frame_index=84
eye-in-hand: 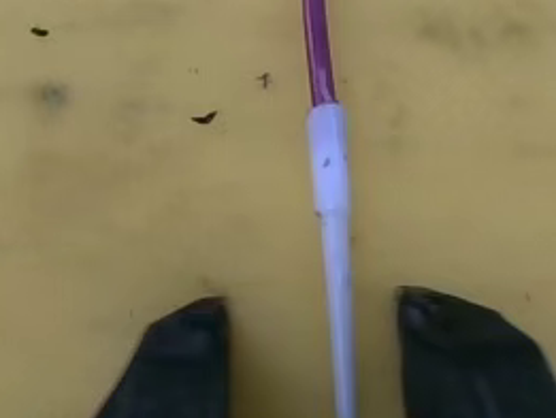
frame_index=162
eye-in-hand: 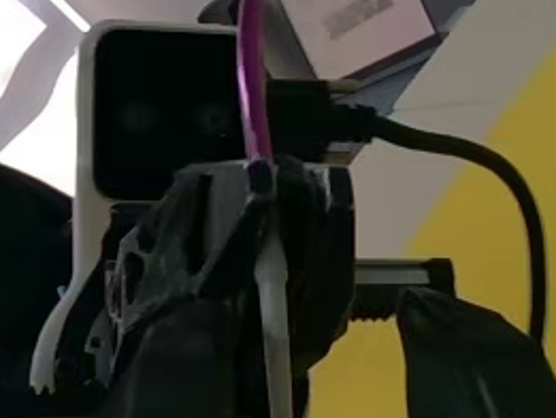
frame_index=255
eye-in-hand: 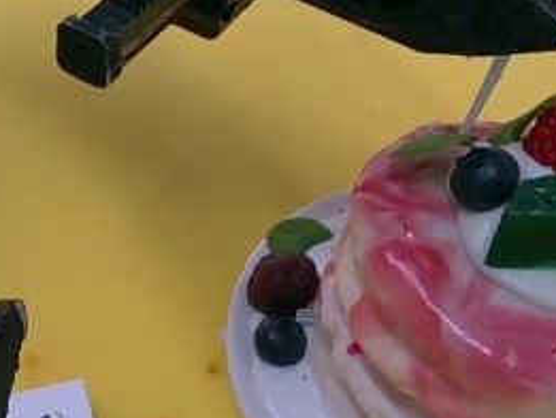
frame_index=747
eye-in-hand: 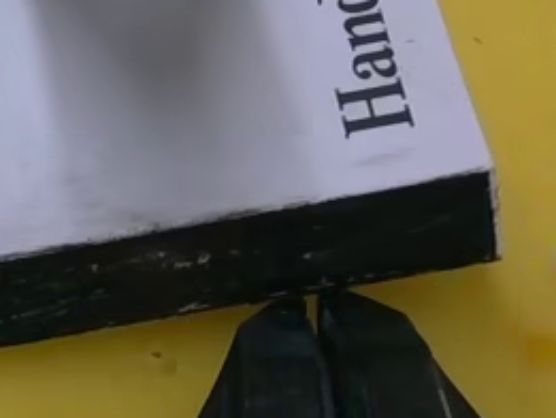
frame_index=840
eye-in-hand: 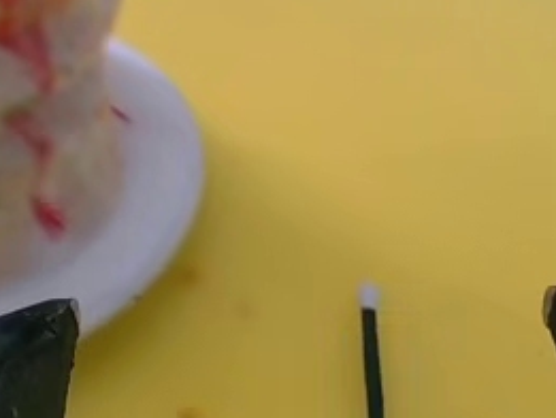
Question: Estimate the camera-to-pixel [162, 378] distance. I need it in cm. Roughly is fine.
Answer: approximately 14 centimetres

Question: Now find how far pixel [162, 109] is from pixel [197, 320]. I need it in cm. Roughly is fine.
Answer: approximately 5 centimetres

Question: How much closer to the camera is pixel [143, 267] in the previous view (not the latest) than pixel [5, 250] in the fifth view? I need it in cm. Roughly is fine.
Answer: 4 centimetres

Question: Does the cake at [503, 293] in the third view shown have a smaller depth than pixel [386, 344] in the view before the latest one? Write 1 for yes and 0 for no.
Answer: 0

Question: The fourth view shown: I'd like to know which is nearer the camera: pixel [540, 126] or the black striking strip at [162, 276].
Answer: the black striking strip at [162, 276]

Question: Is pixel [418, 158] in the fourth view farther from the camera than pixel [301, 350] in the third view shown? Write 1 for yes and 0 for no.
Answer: 0

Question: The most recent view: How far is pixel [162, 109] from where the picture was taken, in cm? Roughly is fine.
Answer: approximately 18 centimetres

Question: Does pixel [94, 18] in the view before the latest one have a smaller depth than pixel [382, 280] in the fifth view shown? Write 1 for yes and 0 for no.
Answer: 1

